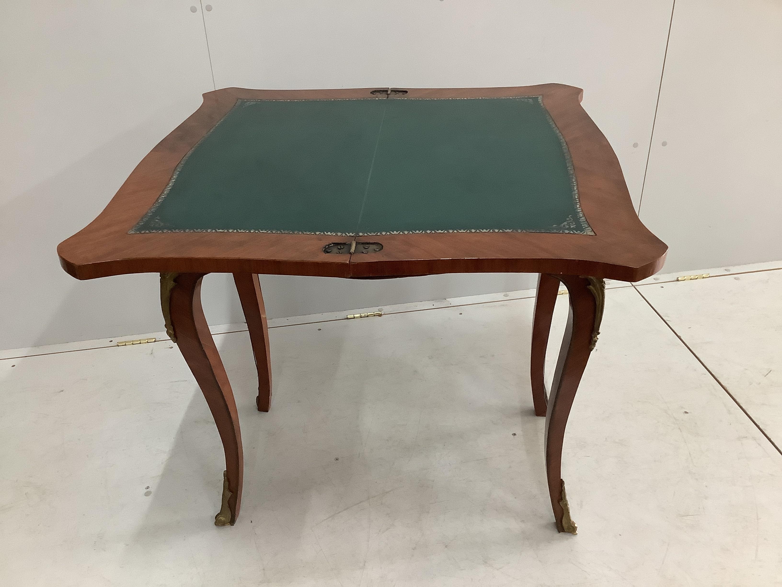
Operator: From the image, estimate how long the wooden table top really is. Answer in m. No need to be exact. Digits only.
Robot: 0.9
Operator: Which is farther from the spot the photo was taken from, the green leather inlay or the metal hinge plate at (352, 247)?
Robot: green leather inlay
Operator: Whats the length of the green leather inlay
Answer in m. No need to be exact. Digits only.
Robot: 0.6
